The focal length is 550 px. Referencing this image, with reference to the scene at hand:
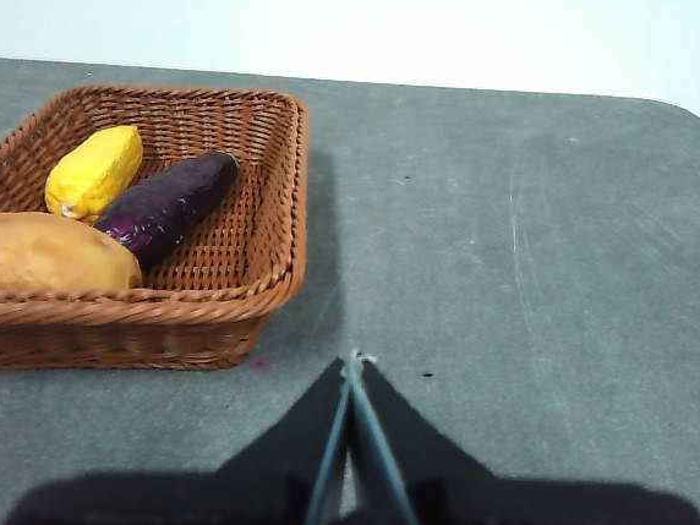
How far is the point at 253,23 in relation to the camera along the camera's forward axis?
67.1cm

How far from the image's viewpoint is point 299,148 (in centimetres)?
35.8

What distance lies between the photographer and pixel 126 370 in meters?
0.282

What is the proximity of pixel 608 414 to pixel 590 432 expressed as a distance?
1.8 cm

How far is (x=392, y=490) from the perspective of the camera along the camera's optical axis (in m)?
0.080

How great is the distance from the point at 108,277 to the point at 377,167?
297mm

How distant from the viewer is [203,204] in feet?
1.193

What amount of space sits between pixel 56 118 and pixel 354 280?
24.8cm

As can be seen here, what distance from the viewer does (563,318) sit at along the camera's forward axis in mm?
339

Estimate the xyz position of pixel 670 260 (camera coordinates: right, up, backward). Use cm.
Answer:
(23.4, 0.2, -40.3)

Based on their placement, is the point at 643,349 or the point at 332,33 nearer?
the point at 643,349

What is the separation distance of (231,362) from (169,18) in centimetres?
53.7

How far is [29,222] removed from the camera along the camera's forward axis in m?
0.261

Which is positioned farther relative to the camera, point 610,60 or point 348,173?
point 610,60

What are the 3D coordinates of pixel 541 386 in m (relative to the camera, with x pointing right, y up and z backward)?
(0.101, -0.065, -0.291)

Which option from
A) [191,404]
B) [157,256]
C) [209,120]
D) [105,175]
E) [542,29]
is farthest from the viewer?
[542,29]

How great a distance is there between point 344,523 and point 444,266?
0.310 meters

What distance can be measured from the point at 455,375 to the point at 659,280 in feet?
0.609

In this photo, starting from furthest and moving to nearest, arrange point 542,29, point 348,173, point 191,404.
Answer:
point 542,29 > point 348,173 > point 191,404

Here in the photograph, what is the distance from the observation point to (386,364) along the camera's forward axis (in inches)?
11.70

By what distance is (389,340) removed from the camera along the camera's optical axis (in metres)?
0.313

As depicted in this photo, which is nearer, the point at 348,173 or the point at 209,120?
the point at 209,120

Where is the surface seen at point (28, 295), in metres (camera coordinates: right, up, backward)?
(-0.130, -0.013, -0.227)
